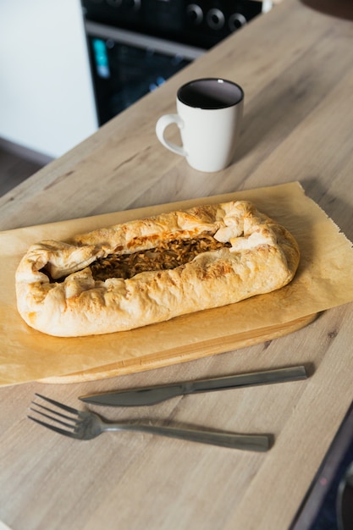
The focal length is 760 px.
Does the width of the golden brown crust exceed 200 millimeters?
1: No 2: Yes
1
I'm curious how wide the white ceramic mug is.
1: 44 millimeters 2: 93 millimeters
2
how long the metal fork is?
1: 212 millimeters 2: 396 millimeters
1
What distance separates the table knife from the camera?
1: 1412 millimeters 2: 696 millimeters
2
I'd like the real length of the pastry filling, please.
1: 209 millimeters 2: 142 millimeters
2
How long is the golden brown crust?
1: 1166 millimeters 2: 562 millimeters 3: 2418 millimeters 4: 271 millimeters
4
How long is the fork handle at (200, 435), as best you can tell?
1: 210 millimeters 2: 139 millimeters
2
